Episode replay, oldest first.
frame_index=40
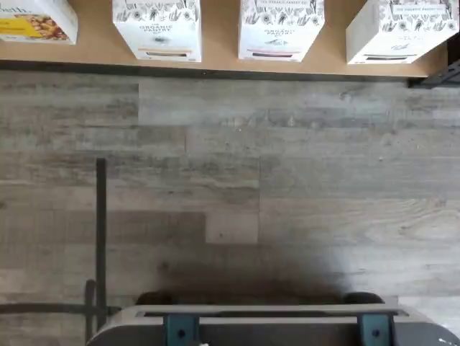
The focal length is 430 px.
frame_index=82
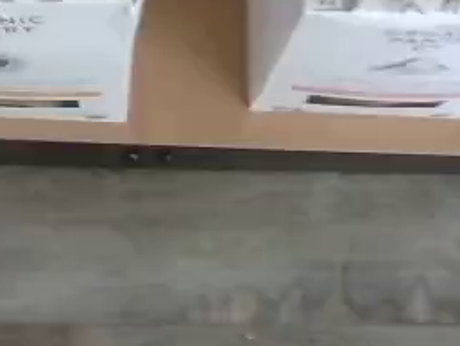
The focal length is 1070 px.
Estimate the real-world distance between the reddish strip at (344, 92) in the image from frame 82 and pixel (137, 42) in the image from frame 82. Just about 12.7 centimetres.
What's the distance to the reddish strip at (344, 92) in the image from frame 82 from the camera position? It's roughly 54.8 centimetres from the lens.
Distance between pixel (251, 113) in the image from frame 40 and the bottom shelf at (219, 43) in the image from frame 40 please Estimated: 15.2 centimetres.
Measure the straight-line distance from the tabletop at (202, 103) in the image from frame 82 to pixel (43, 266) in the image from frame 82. I get 14.4 centimetres.
